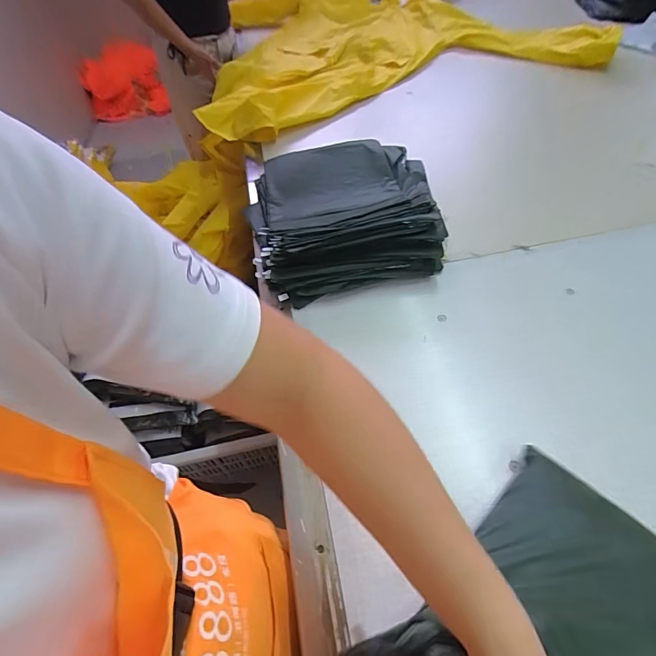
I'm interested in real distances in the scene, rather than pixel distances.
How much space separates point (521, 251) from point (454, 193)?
47.8cm

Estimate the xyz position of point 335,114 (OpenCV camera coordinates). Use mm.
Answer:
(19, -552, 1005)

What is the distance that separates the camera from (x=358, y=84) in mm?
1098

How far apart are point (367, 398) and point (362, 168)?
68.4 centimetres

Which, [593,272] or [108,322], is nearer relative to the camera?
[108,322]

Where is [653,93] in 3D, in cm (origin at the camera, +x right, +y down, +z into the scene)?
(87.6, -63.3, 104.6)

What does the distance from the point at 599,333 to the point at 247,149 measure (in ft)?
2.975

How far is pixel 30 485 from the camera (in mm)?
152

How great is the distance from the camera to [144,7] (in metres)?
1.176

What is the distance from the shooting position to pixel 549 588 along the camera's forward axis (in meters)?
0.325

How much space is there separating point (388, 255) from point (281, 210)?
25.7cm

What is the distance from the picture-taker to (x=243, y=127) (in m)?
0.959

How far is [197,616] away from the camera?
11.47 inches

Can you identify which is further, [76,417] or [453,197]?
[453,197]

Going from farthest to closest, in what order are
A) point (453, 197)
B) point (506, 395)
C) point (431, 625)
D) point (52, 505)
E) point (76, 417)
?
1. point (453, 197)
2. point (506, 395)
3. point (431, 625)
4. point (76, 417)
5. point (52, 505)

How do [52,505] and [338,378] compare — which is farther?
[338,378]

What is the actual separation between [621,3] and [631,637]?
1.928 metres

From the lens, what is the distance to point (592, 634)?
301 millimetres

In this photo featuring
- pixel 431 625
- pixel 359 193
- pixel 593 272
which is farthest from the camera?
pixel 359 193

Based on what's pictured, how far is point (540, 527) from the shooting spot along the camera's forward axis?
1.205 ft

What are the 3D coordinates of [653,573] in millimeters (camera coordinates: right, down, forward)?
(285, 214, 340)

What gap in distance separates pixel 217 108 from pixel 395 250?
72.5 centimetres

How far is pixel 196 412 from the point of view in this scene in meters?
0.975
